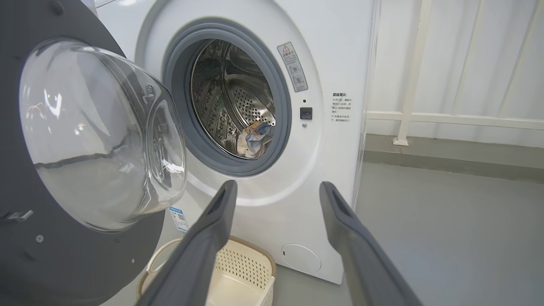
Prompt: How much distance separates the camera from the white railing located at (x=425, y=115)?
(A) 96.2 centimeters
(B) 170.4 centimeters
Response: A

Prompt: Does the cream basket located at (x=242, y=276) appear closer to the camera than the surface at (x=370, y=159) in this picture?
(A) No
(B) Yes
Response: B

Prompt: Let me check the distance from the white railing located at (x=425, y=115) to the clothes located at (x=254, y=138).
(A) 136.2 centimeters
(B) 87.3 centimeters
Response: B

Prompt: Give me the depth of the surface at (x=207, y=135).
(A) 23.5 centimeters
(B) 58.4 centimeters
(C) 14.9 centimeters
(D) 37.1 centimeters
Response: B

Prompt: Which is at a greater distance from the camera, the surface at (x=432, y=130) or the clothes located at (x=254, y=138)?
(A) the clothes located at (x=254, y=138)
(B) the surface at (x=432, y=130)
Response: B

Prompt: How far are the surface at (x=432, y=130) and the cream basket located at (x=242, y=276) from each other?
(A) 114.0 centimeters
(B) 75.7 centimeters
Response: A

